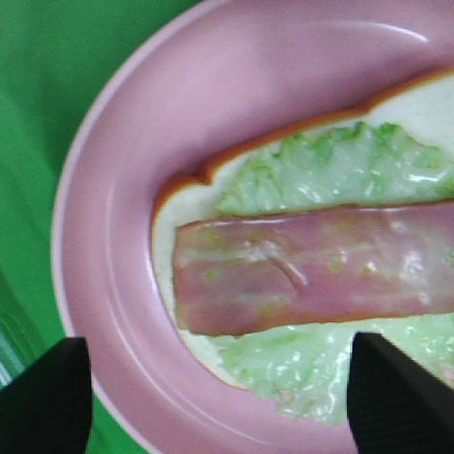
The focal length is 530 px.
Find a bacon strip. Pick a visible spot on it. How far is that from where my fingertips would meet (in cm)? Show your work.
Where the fingertips would meet: at (217, 372), depth ≈ 12.1 cm
Bacon strip: at (346, 262), depth ≈ 19.1 cm
Forward = object depth − fingertip depth = 19.1 − 12.1 = 7.0 cm
Right of the fingertips ≈ 4.7 cm
Down from the fingertips ≈ -2.1 cm
Distance = √(forward² + right² + down²) = √(7.0² + 4.7² + (-2.1)²) = 8.7 cm
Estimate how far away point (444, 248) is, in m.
0.188
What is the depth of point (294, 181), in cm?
18.9
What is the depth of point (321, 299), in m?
0.196
